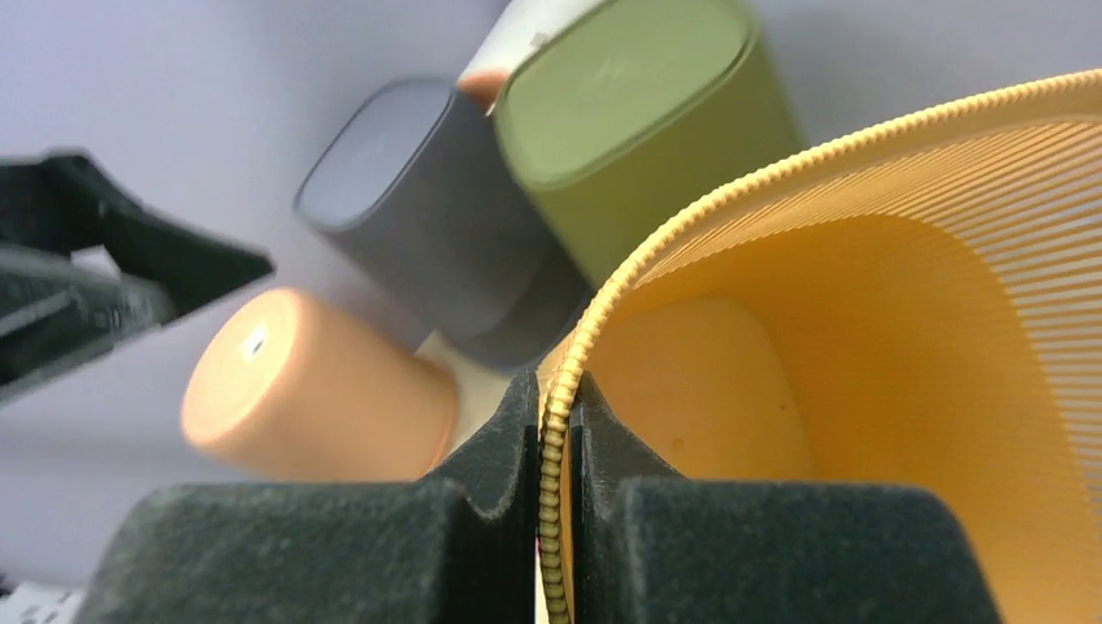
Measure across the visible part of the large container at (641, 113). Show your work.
True size ≈ 18.7 cm
Edge pixels: (527, 193), (760, 36)
Size in pixels = √((760 − 527)² + (193 − 36)²) = 281 px
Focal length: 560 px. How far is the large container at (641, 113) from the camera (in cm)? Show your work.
Distance from the camera = focal length × true size / size in pixels = 560 × 18.7 / 281 = 37.3 cm
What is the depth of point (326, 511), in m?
0.03
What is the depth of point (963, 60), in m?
0.46
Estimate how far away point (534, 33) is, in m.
0.65
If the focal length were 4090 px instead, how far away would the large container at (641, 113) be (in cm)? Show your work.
Distance from the camera = focal length × true size / size in pixels = 4090 × 18.7 / 281 = 272.2 cm
